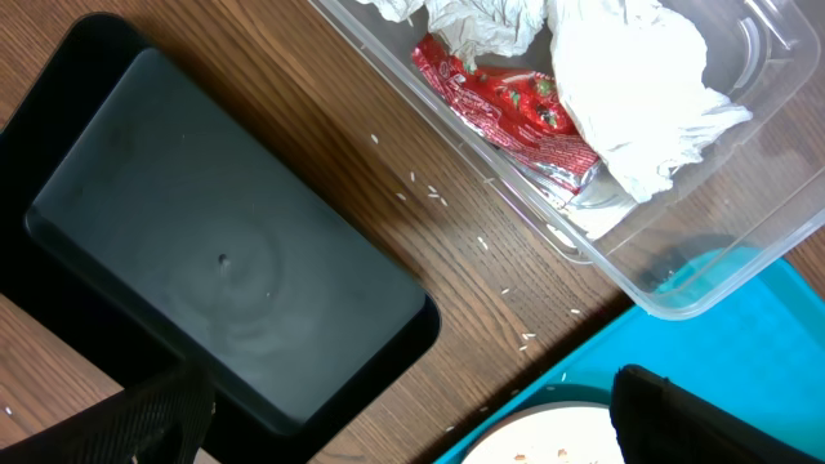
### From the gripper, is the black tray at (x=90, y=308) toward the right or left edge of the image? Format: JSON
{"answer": "left"}

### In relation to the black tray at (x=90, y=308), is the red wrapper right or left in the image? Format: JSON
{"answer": "right"}

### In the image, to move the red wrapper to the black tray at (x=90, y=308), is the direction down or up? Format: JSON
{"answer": "down"}

